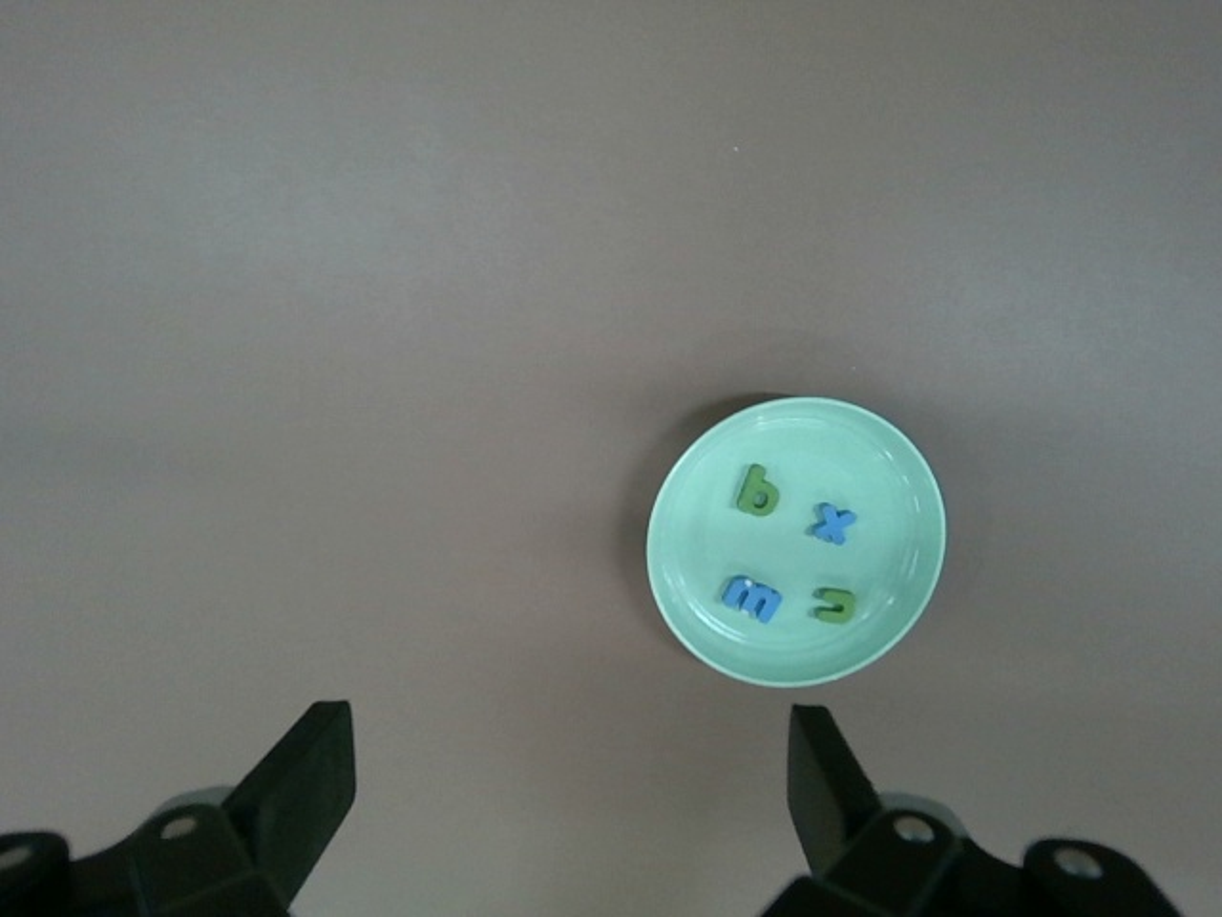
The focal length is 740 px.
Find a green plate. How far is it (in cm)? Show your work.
Pixel: (783, 606)
Endpoints: (648, 542), (944, 542)
Apparent span = 944 - 648 = 296 px
Actual span: about 19.9 cm
Distance = focal length * actual span / apparent span = 740 * 19.9 / 296 = 49.7 cm
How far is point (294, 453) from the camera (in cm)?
49.3
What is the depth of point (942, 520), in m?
0.49
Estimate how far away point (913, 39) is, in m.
0.45
